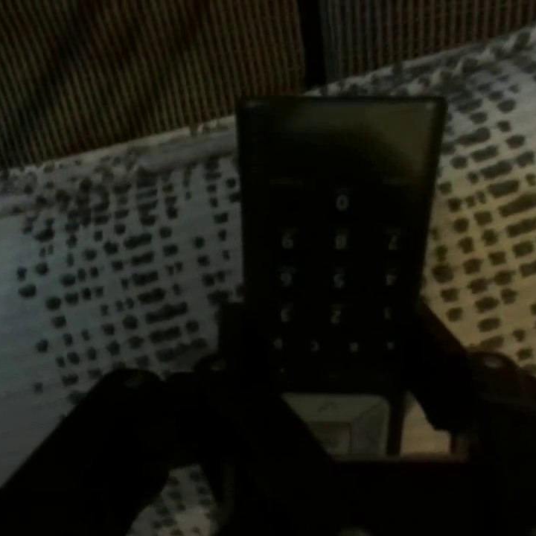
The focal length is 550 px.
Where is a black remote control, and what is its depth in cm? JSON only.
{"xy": [339, 155], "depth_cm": 12.7}
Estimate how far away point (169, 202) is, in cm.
19.3
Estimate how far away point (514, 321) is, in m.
0.170
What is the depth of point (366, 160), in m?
0.127
